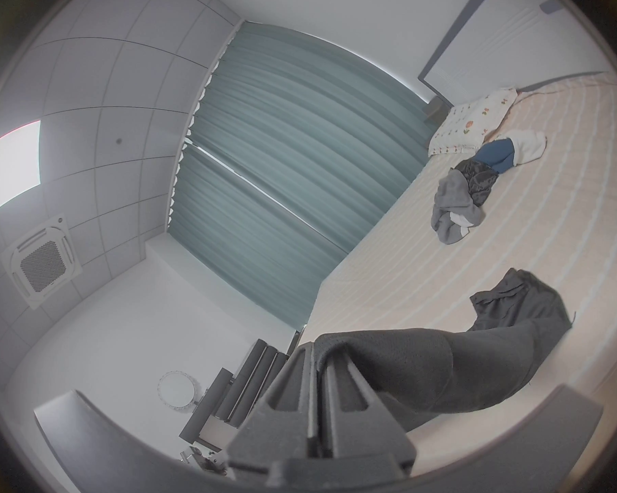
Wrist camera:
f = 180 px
Between the point at (239,373) and the point at (235,313), the one that lies farther from the camera is the point at (235,313).
For the point at (306,311) versus the point at (418,225), the deeper object is the point at (306,311).
Ranking the point at (367,194) and the point at (451,291) by depth, the farther comes out as the point at (367,194).
The camera is separated from the point at (445,205) by 0.50 m.
The distance separating the point at (306,311) and the point at (451,291) is roughly 2.32 m.
